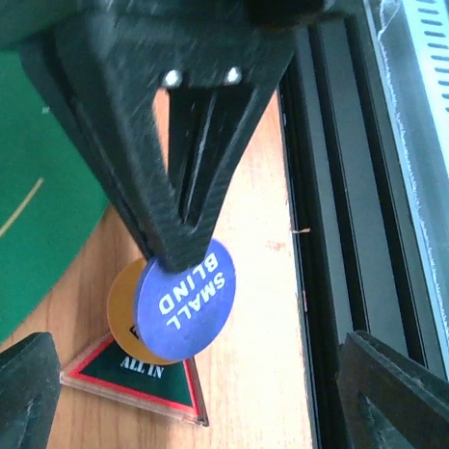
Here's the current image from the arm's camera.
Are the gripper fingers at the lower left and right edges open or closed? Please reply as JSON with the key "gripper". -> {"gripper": "open"}
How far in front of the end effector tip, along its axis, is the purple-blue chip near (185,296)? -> 4.0 cm
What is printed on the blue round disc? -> It has the words "SMALL BLIND" printed in white capital letters.
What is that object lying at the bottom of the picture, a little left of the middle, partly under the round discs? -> It is a triangular poker marker in dark green with a red border, labelled "ALL IN".
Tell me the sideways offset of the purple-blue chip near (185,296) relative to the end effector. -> 0.4 cm to the left
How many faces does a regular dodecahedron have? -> Twelve faces
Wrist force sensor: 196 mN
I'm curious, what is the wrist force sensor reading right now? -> 196 mN
